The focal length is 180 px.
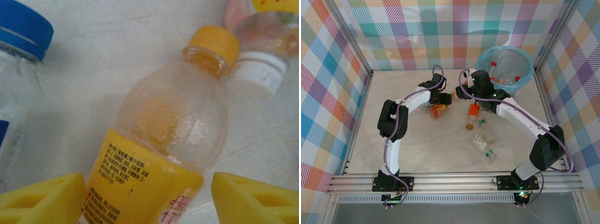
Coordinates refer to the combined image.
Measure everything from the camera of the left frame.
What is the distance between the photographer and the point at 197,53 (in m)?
0.103

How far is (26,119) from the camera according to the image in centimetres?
12.6

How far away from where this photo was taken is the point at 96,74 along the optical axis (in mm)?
134

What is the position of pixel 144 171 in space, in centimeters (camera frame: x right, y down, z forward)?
(-0.1, 2.6, 8.1)

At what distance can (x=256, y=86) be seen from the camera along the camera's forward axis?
0.107 metres

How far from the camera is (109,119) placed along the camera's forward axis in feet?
0.449

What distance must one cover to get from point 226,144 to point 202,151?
7.5 cm

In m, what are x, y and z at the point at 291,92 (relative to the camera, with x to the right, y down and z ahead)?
(0.131, -0.019, 0.166)

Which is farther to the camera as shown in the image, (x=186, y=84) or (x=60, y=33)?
(x=60, y=33)

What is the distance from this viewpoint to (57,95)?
0.130 metres

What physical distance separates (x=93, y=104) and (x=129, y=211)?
0.080 metres

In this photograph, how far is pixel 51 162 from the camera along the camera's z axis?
0.427ft

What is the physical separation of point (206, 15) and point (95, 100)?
113 mm

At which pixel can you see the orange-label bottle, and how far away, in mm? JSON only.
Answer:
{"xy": [158, 140], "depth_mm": 85}

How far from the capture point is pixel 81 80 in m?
0.132

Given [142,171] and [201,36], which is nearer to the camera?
[142,171]

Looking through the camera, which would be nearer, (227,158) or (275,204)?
(275,204)
